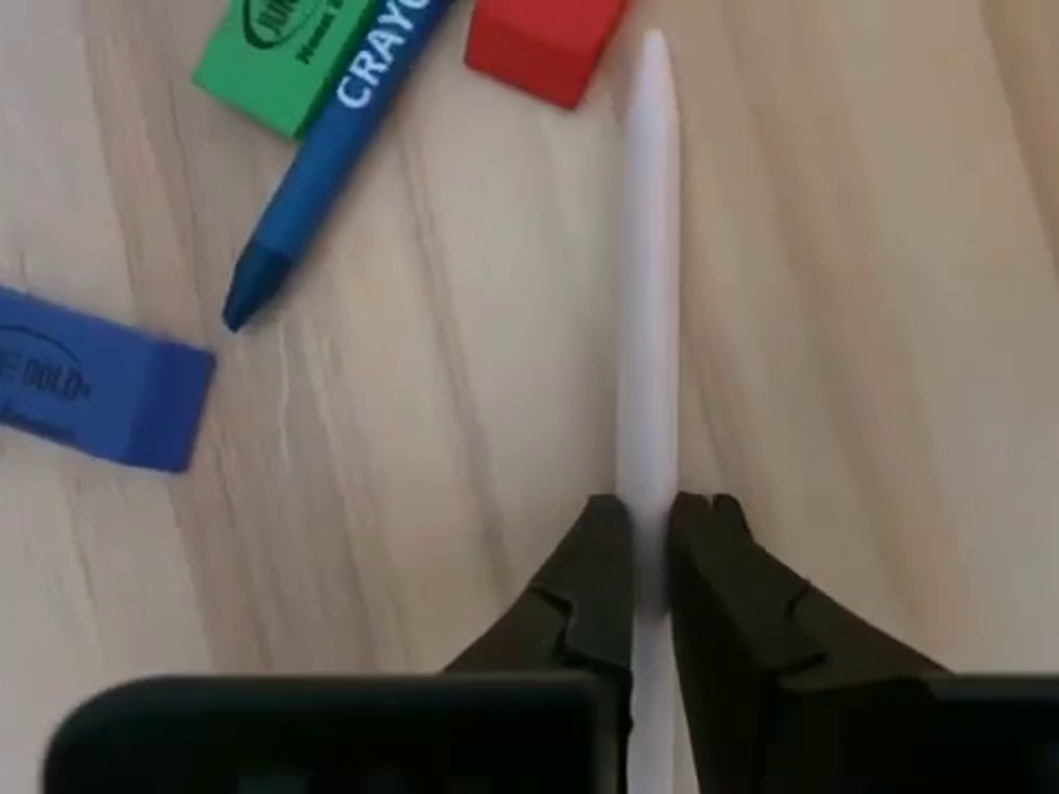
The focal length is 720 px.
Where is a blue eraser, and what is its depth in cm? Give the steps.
Location: (51, 367)
Edges: (30, 433), (67, 306)
Size in pixels = √((67 - 30)² + (433 - 306)²) = 132 px
Physical size ≈ 2.1 cm
Distance from the camera = focal length · physical size / size in pixels = 720 · 2.1 / 132 = 11.5 cm
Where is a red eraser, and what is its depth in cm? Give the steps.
Location: (550, 34)
Edges: (466, 55), (601, 55)
Size in pixels = 601 - 466 = 135 px
Physical size ≈ 2.1 cm
Distance from the camera = focal length · physical size / size in pixels = 720 · 2.1 / 135 = 11.2 cm
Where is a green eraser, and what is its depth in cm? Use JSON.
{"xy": [307, 56], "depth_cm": 11.2}
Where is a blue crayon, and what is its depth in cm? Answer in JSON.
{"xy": [338, 155], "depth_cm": 11.1}
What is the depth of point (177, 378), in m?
0.12
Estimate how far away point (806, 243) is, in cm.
11.2
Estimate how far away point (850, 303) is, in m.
0.11
